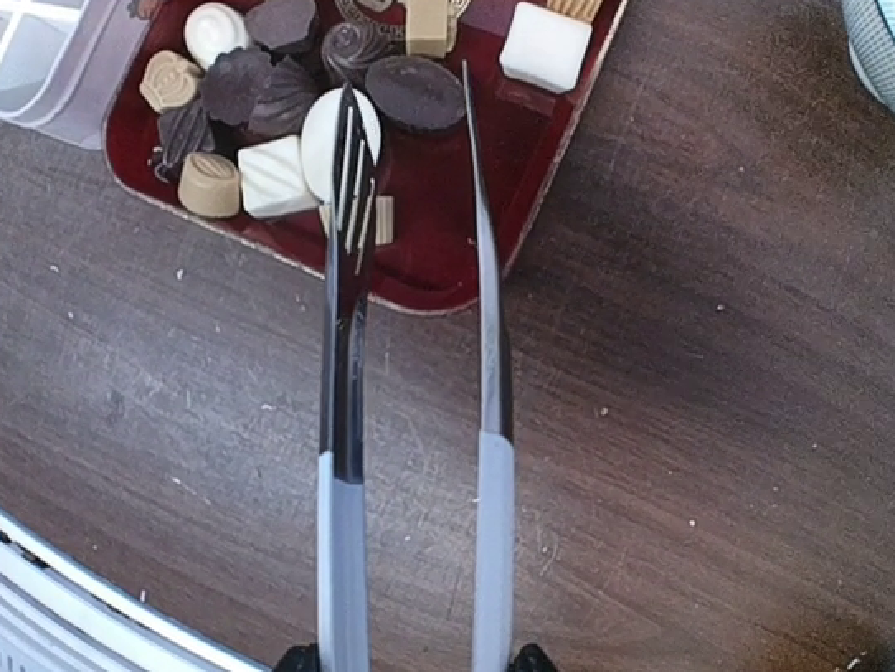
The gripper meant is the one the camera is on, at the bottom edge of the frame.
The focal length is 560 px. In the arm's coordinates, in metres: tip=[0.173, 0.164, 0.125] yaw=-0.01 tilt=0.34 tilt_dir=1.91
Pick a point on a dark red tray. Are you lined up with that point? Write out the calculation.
Dark red tray: pixel (428, 271)
Going straight down, the gripper lands at: (451, 484)
Error right in the image ≈ -0.007 m
Error up in the image ≈ 0.079 m
Image right, in the arm's axes = (cos(yaw), sin(yaw)) = (cos(-0.01), sin(-0.01)) = (1.000, -0.010)
Image up, in the arm's axes = (-sin(yaw), cos(yaw)) = (0.010, 1.000)
Move = error right · image right + error up · image up = -0.007 · (1.000, -0.010) + 0.079 · (0.010, 1.000) = (-0.006, 0.079) m
New position = tip + move = (0.173, 0.164) + (-0.006, 0.079) = (0.167, 0.243) m
Length of the move = √((-0.006)² + 0.079²) = 0.079 m
Lined up (within 0.02 m)? 0.079 ≥ 0.02, so no
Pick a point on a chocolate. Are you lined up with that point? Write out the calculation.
Chocolate: pixel (415, 89)
Going straight down, the gripper lands at: (451, 484)
Error right in the image ≈ -0.007 m
Error up in the image ≈ 0.140 m
Image right, in the arm's axes = (cos(yaw), sin(yaw)) = (cos(-0.01), sin(-0.01)) = (1.000, -0.010)
Image up, in the arm's axes = (-sin(yaw), cos(yaw)) = (0.010, 1.000)
Move = error right · image right + error up · image up = -0.007 · (1.000, -0.010) + 0.140 · (0.010, 1.000) = (-0.006, 0.140) m
New position = tip + move = (0.173, 0.164) + (-0.006, 0.140) = (0.167, 0.304) m
Length of the move = √((-0.006)² + 0.140²) = 0.140 m
Lined up (within 0.02 m)? 0.140 ≥ 0.02, so no
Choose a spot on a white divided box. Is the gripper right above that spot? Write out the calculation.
White divided box: pixel (10, 40)
Going straight down, the gripper lands at: (451, 484)
Error right in the image ≈ -0.163 m
Error up in the image ≈ 0.181 m
Image right, in the arm's axes = (cos(yaw), sin(yaw)) = (cos(-0.01), sin(-0.01)) = (1.000, -0.010)
Image up, in the arm's axes = (-sin(yaw), cos(yaw)) = (0.010, 1.000)
Move = error right · image right + error up · image up = -0.163 · (1.000, -0.010) + 0.181 · (0.010, 1.000) = (-0.161, 0.183) m
New position = tip + move = (0.173, 0.164) + (-0.161, 0.183) = (0.012, 0.347) m
Length of the move = √((-0.161)² + 0.183²) = 0.244 m
Lined up (within 0.02 m)? 0.244 ≥ 0.02, so no
